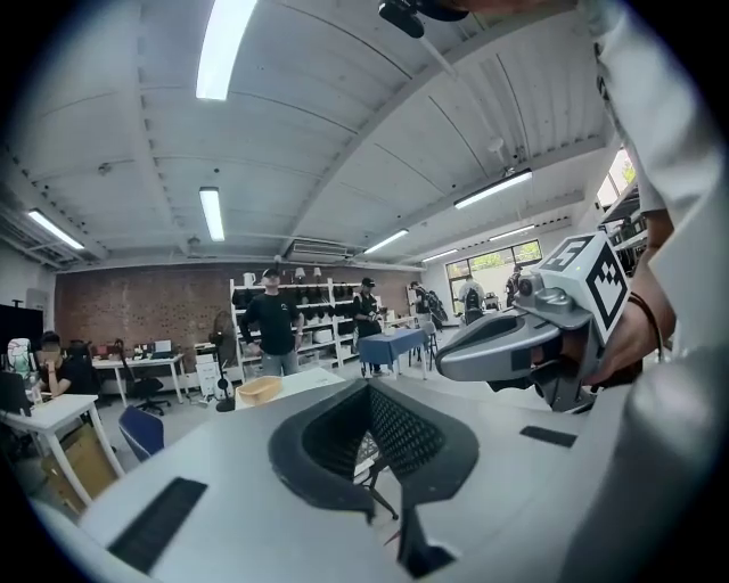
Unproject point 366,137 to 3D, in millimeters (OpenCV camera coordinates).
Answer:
(28, -1470, 1290)

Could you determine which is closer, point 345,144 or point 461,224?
point 345,144

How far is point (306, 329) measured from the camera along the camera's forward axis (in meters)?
3.650

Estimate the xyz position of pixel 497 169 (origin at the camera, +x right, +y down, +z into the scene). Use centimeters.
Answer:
(204.4, -189.4, 188.0)

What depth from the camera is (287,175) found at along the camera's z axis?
182.7 cm

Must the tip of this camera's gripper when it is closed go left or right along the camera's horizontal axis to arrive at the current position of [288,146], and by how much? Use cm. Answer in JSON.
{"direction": "left", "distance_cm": 79.4}

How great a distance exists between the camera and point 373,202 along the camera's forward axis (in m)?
2.731

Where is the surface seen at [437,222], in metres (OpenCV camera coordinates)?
(1.728, -1.629, 3.626)

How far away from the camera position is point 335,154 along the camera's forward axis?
5.414 feet

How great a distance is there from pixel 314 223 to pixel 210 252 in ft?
8.202

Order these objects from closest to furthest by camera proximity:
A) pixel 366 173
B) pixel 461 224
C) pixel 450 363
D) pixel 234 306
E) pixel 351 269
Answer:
pixel 450 363 < pixel 366 173 < pixel 234 306 < pixel 461 224 < pixel 351 269

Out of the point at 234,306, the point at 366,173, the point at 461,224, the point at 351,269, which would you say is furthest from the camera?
the point at 351,269

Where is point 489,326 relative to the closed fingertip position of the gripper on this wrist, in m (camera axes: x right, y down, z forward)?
(0.128, -0.017, 0.049)

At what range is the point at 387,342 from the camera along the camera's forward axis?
206.4 cm

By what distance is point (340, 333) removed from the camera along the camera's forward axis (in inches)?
155.96

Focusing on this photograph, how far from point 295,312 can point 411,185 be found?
2.467 meters

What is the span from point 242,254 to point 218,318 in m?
1.583

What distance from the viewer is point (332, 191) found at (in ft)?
7.610

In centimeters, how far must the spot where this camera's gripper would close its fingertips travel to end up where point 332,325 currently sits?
392.2

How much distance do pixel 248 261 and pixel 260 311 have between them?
2584 mm

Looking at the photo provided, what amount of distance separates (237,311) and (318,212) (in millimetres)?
2385

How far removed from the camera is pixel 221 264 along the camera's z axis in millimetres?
3159

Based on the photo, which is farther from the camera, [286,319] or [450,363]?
[286,319]

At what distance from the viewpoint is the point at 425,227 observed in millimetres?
3833

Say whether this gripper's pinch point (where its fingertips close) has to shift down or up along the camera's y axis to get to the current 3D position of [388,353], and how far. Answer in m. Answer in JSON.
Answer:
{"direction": "down", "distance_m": 0.707}

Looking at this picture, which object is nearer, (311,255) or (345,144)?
(345,144)

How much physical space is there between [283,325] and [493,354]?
182.8cm
